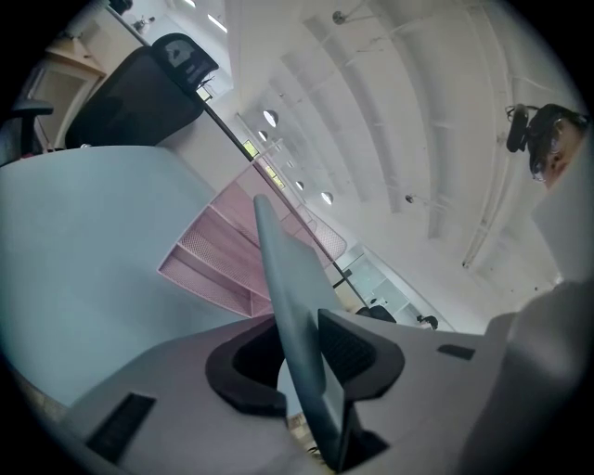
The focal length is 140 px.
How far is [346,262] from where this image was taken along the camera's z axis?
553.5cm

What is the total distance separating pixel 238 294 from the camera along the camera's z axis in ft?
1.035

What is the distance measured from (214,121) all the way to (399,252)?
4.479m

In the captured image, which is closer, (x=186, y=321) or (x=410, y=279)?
(x=186, y=321)

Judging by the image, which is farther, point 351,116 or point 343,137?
point 343,137

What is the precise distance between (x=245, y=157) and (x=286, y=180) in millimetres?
6251

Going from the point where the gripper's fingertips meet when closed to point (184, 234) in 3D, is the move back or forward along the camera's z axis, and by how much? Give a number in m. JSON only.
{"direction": "forward", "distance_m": 0.058}

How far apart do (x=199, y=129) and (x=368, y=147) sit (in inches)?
148.22

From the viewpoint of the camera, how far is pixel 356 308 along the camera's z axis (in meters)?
1.801

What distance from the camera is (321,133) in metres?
3.630

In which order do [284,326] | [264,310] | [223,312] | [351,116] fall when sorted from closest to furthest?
[284,326]
[223,312]
[264,310]
[351,116]

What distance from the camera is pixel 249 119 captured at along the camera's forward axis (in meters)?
4.590

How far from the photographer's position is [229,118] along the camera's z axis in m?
4.090

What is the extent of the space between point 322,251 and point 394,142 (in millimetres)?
3499

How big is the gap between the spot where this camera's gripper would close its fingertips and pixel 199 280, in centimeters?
25.1

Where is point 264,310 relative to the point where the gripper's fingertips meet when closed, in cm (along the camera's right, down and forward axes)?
(-8.7, 10.7, 18.3)

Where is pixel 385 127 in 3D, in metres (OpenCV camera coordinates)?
(1.805, -2.352, 2.178)

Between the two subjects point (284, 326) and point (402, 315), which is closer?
point (284, 326)

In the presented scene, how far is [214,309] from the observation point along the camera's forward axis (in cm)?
23.5

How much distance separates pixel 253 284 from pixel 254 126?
691.2cm

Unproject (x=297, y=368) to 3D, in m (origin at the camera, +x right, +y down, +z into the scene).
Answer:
(-0.001, 0.080, 0.068)

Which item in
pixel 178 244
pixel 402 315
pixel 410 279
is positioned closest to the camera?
pixel 178 244

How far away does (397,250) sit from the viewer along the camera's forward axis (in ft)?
11.508

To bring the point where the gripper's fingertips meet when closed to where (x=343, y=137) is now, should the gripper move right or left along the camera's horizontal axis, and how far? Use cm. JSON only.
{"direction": "right", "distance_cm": 122.0}

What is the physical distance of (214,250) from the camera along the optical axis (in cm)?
21.8

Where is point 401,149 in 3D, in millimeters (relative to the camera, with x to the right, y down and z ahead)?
(2163, -1911, 2269)

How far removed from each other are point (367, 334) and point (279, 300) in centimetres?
5.7
